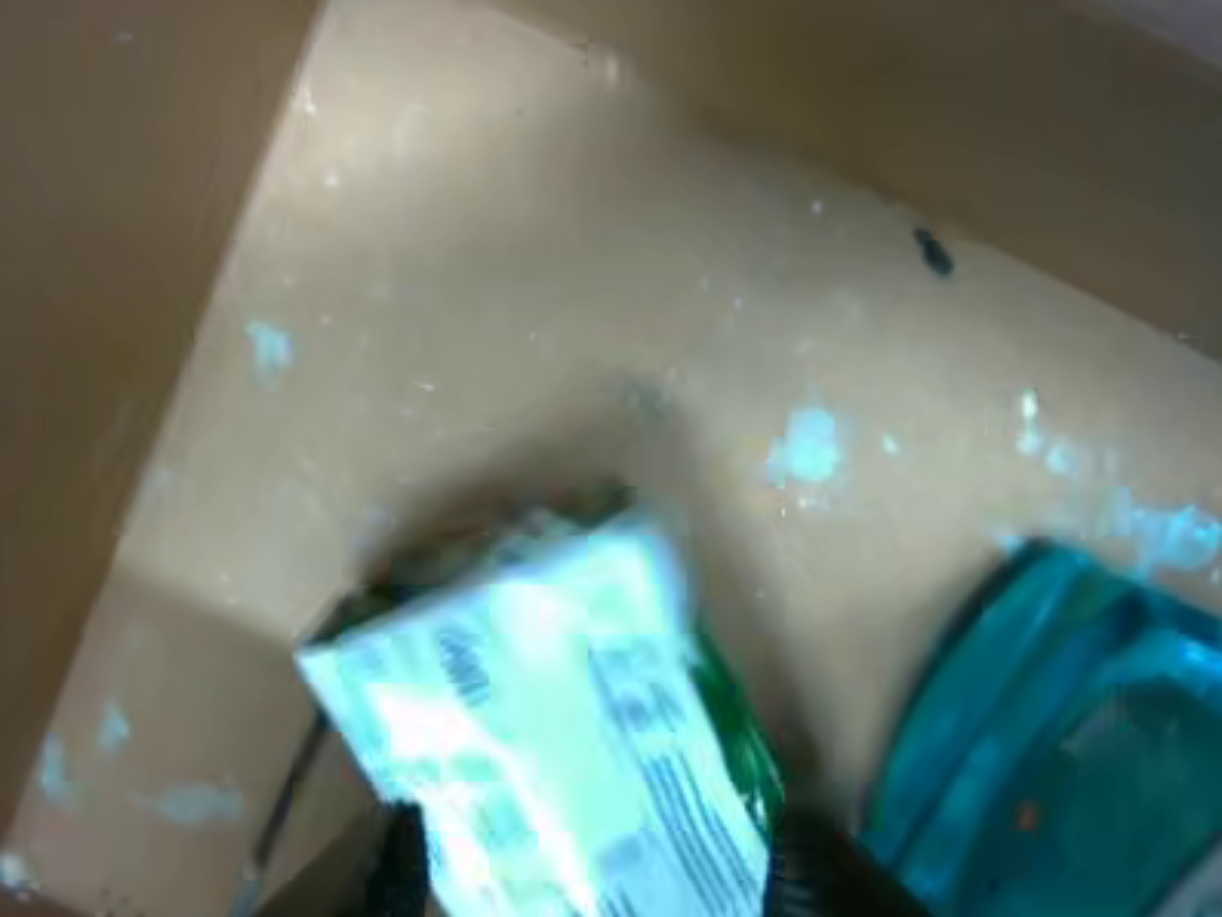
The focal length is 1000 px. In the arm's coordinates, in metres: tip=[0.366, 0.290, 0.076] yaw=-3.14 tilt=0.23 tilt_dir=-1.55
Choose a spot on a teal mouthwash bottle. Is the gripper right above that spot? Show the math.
Teal mouthwash bottle: at (1208, 878)
Going straight down, the gripper lands at: (581, 666)
Gap right in the image ~ 0.063 m
Gap up in the image ~ -0.004 m
Image right, in the arm's axes = (cos(yaw), sin(yaw)) = (cos(-3.14), sin(-3.14)) = (-1.000, -0.002)
Image up, in the arm's axes = (-sin(yaw), cos(yaw)) = (0.002, -1.000)
Move = gap right * image right + gap up * image up = 0.063 * (-1.000, -0.002) + (-0.004) * (0.002, -1.000) = (-0.063, 0.004) m
New position = tip + move = (0.366, 0.290) + (-0.063, 0.004) = (0.303, 0.294) m
Distance to move = sqrt((-0.063)**2 + 0.004**2) = 0.063 m
Lined up (within 0.02 m)? 0.063 >= 0.02, so no
